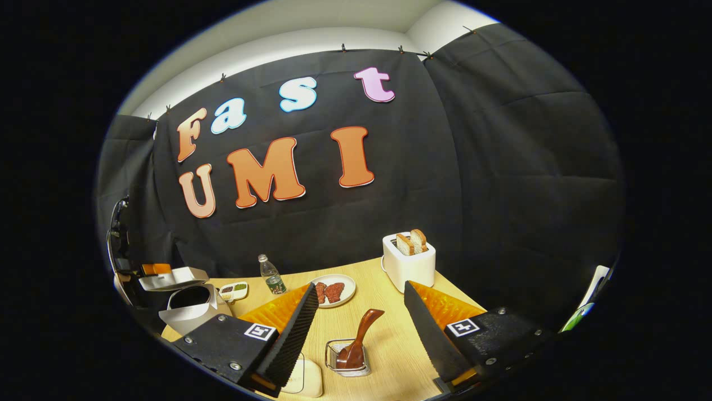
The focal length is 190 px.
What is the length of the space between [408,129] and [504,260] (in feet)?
2.83

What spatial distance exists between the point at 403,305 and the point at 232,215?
85.4 centimetres

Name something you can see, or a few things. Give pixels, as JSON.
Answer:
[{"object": "chopstick holder", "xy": [354, 371]}, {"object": "cooker", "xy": [189, 305]}, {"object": "bench", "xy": [389, 342]}]

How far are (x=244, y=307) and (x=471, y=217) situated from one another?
1.13 metres

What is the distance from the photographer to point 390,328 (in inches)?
13.86

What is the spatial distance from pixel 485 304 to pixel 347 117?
4.395 ft

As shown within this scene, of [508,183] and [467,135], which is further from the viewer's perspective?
[467,135]

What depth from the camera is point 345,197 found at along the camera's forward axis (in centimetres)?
80.9

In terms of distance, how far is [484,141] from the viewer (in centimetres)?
63.3

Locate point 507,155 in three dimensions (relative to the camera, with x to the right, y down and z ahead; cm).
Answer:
(64.1, -22.1, 54.2)

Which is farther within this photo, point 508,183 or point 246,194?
point 246,194

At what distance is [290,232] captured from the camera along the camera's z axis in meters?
0.80

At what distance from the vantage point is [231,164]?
27.81 inches

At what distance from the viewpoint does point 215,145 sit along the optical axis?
67.5cm

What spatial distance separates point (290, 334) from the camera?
68 mm

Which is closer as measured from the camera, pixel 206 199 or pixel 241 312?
pixel 241 312

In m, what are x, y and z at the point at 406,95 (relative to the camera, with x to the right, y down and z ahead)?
(0.258, -0.618, 0.766)

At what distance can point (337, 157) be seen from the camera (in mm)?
777
